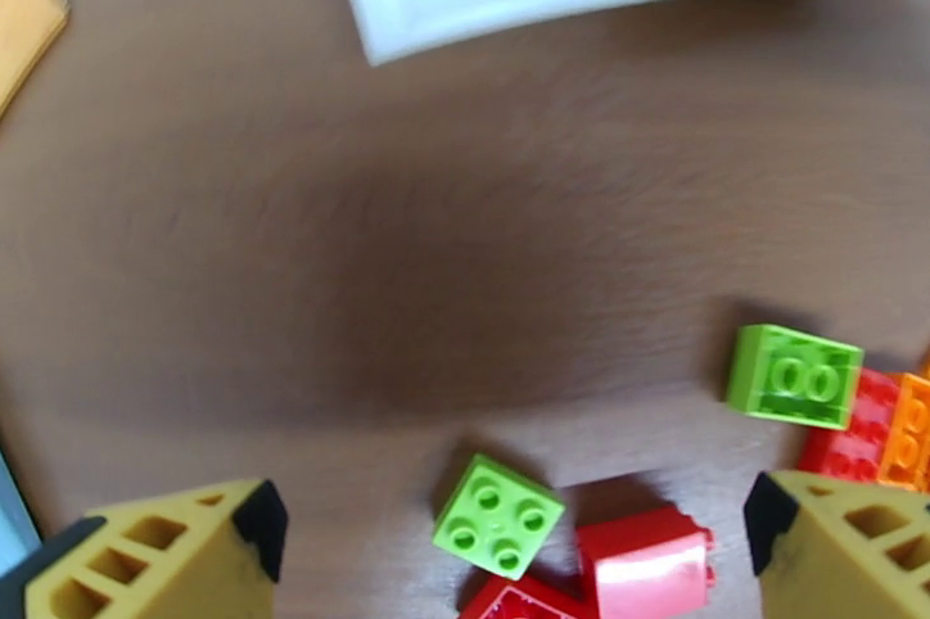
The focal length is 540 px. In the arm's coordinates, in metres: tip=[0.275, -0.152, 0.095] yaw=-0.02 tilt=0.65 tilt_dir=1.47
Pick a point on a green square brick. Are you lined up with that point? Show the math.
Green square brick: pixel (499, 516)
Going straight down, the gripper lands at: (489, 446)
Error right in the picture: about 0.001 m
Error up in the picture: about -0.020 m
Picture right, in the arm's axes = (cos(yaw), sin(yaw)) = (cos(-0.02), sin(-0.02)) = (1.000, -0.020)
Picture up, in the arm's axes = (-sin(yaw), cos(yaw)) = (0.020, 1.000)
Move = error right * picture right + error up * picture up = 0.001 * (1.000, -0.020) + (-0.020) * (0.020, 1.000) = (0.001, -0.020) m
Target = tip + move = (0.275, -0.152) + (0.001, -0.020) = (0.276, -0.172) m
Length of the move = sqrt(0.001^2 + (-0.020)^2) = 0.02002 m
Lined up (within 0.02 m)? 0.02002 >= 0.02, so no
